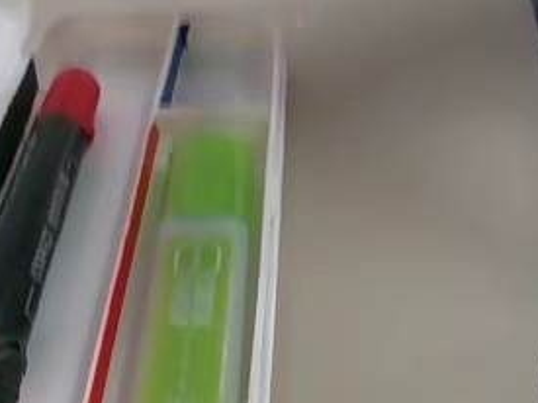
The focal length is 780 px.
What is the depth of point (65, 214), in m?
0.227
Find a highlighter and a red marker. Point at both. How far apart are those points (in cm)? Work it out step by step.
Highlighter: at (190, 310), depth ≈ 19.6 cm
Red marker: at (18, 237), depth ≈ 20.9 cm
Difference across the image ≈ 5.1 cm
Depth difference = 20.9 - 19.6 = 1.3 cm
Straight-line distance = sqrt(difference across the image^2 + depth difference^2) = sqrt(5.1^2 + 1.3^2) = 5.3 cm
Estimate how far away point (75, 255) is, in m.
0.220
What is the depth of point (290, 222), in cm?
22.7
